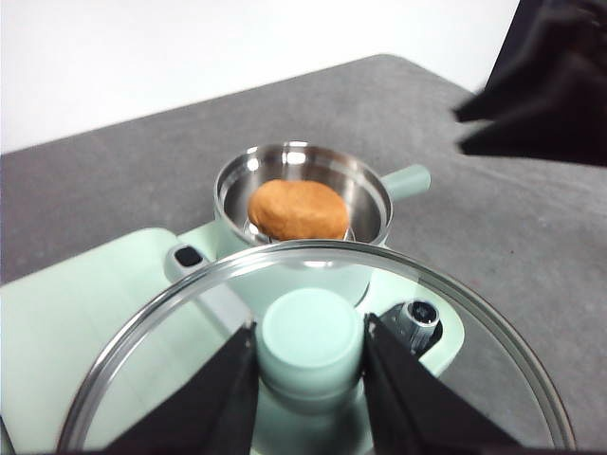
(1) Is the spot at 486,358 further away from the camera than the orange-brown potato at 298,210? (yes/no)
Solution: yes
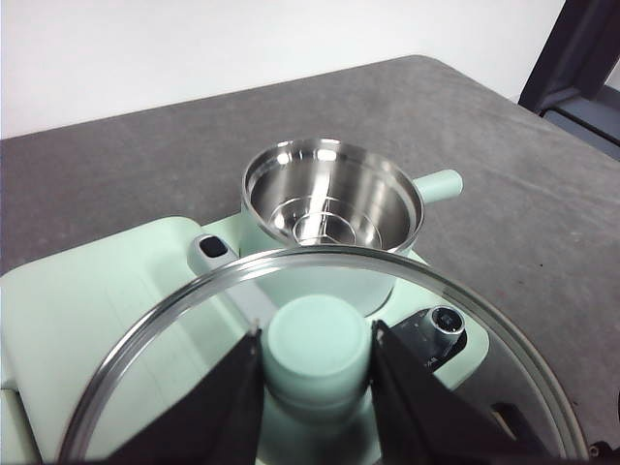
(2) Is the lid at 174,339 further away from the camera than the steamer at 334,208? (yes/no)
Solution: no
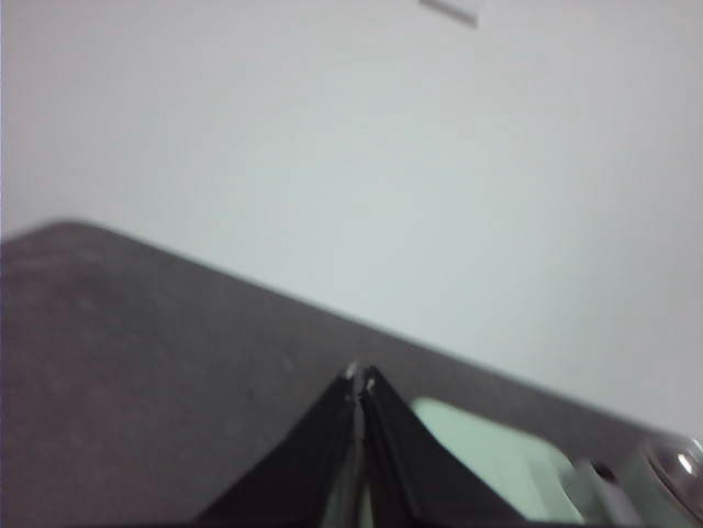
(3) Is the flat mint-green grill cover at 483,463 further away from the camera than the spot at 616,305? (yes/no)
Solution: no
